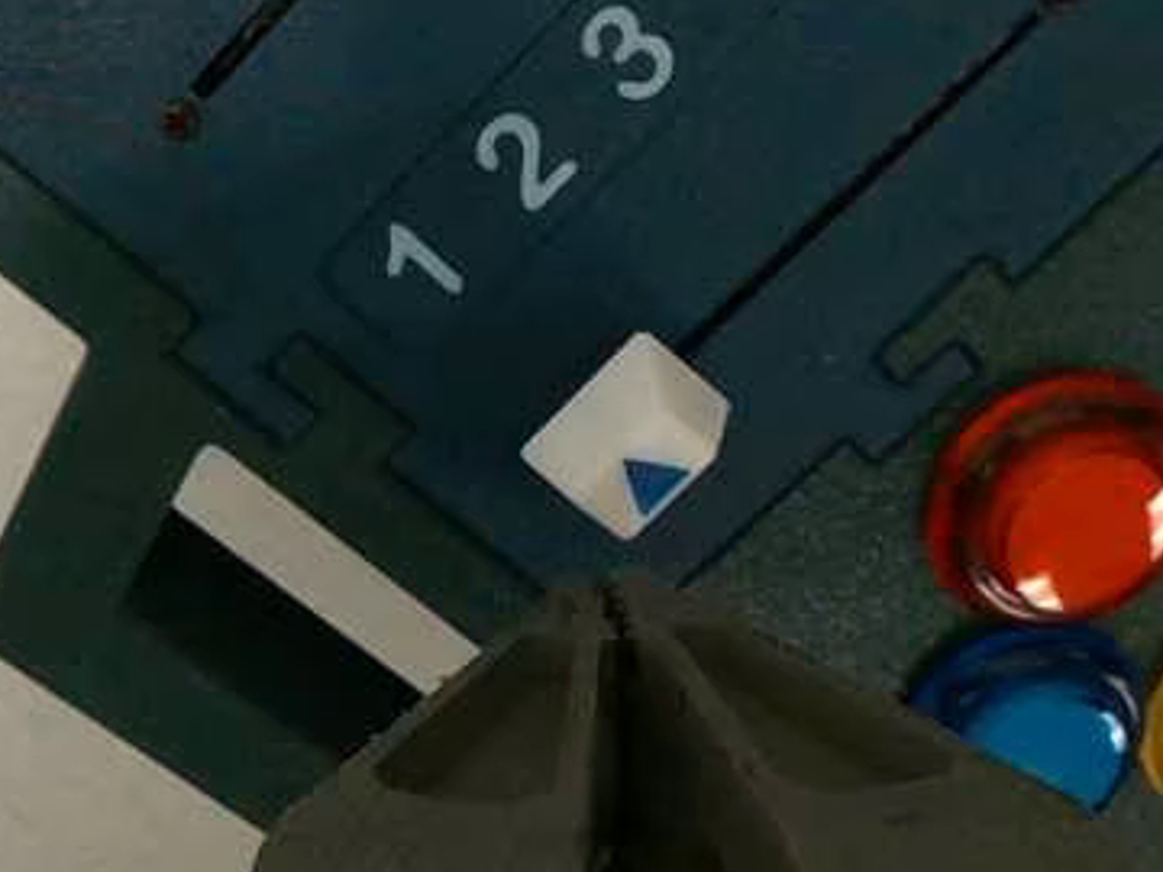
To grasp the bottom slider seen at (x=628, y=437), the gripper must open about 2 cm.
The z-distance from the camera to the bottom slider seen at (x=628, y=437) is 14 cm.
